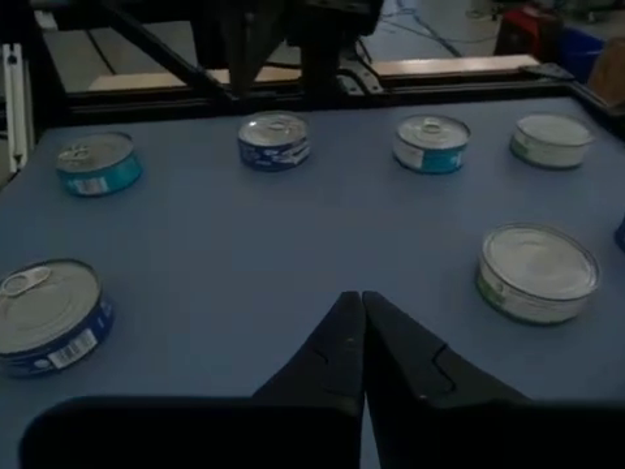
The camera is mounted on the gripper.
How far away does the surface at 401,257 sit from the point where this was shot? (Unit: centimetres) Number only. 37
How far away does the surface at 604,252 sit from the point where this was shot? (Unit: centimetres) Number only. 37
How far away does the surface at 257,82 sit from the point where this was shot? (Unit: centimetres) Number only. 64
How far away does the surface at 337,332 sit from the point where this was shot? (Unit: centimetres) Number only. 8
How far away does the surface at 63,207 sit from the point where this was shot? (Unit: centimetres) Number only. 43
